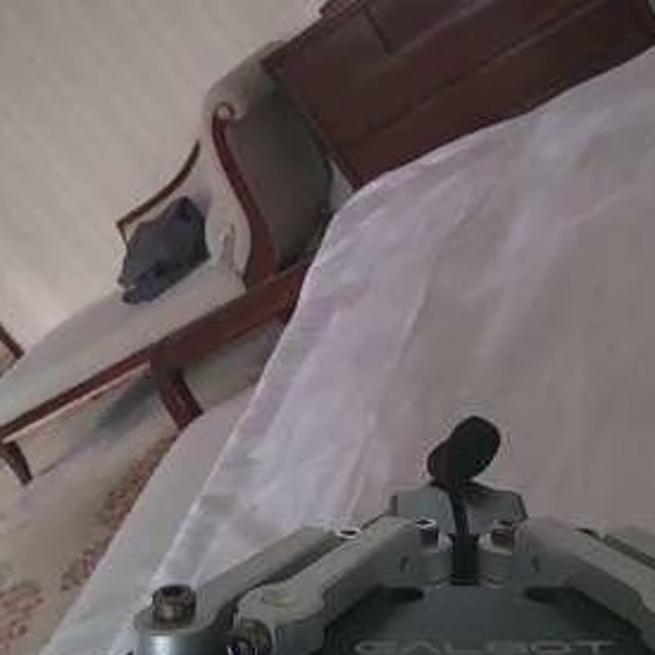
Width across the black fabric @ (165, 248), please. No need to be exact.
About 25 centimeters.
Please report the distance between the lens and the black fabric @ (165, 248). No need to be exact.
About 345 centimeters.
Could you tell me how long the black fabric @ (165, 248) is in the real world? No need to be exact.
About 41 centimeters.
